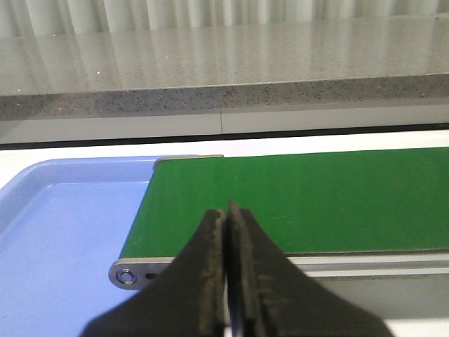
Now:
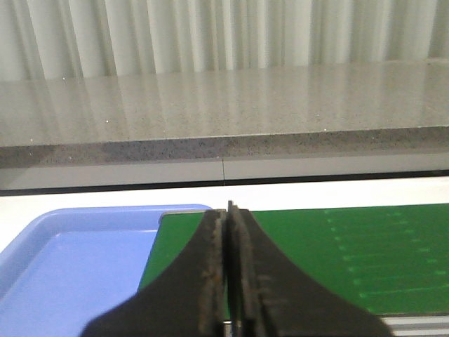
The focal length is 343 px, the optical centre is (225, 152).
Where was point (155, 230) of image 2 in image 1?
[147, 181]
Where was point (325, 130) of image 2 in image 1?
[328, 78]
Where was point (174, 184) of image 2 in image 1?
[170, 138]
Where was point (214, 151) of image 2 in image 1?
[211, 102]
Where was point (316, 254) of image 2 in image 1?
[318, 195]
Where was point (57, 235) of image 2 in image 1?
[49, 186]
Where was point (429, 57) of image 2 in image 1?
[437, 12]
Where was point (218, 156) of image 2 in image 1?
[216, 107]
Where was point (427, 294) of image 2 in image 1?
[437, 231]
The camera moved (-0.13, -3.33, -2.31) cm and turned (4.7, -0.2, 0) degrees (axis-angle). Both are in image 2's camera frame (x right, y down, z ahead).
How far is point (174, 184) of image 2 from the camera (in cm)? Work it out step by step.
Same point in image 1: (170, 138)
Lens distortion: small
Corrected for the turn = (170, 138) rotated by (-4.7, 0.2, 0) degrees = (171, 166)
Disparity in y = 166 − 184 = -18 px
Pixels from centre = 166 − 152 = 14 px
Depth = (focal length × move down − pixels from centre × move ahead) / disparity = (343 × (-3.33) − 14 × (-2.31)) / (-18) = (-1142.19 − (-32.34)) / (-18) = -1109.85 / (-18) = 61.7 cm
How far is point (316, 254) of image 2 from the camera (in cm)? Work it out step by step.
Same point in image 1: (318, 195)
Lens distortion: small
Corrected for the turn = (318, 195) rotated by (-4.7, 0.2, 0) degrees = (321, 224)
Disparity in y = 224 − 254 = -30 px
Pixels from centre = 224 − 152 = 72 px
Depth = (focal length × move down − pixels from centre × move ahead) / disparity = (343 × (-3.33) − 72 × (-2.31)) / (-30) = (-1142.19 − (-166.32)) / (-30) = -975.87 / (-30) = 32.5 cm
